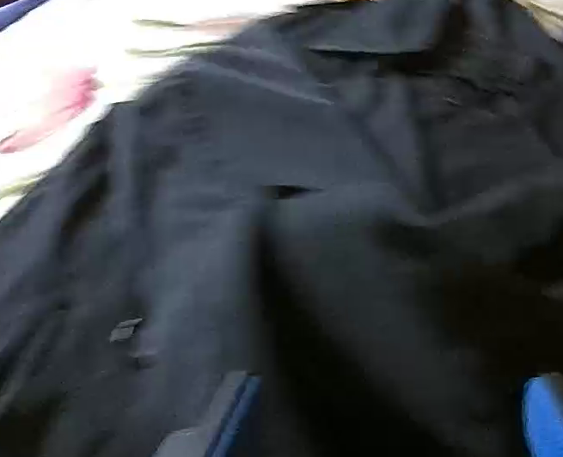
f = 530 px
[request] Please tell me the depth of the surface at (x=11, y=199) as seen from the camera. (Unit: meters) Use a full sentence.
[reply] In this image, the depth of the surface at (x=11, y=199) is roughly 0.331 m.
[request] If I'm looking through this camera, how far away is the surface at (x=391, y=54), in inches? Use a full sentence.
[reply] The surface at (x=391, y=54) appears at a camera distance of 14.5 in.
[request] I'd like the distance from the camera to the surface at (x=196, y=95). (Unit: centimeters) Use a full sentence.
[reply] In camera coordinates, the surface at (x=196, y=95) has a depth of 34.8 cm.
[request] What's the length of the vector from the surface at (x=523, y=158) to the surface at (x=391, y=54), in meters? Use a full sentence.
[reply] The straight-line distance between the surface at (x=523, y=158) and the surface at (x=391, y=54) is 0.133 m.
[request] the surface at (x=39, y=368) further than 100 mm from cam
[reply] Yep.
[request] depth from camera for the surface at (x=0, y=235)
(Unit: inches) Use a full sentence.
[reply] The z-distance from the camera to the surface at (x=0, y=235) is 11.1 in.
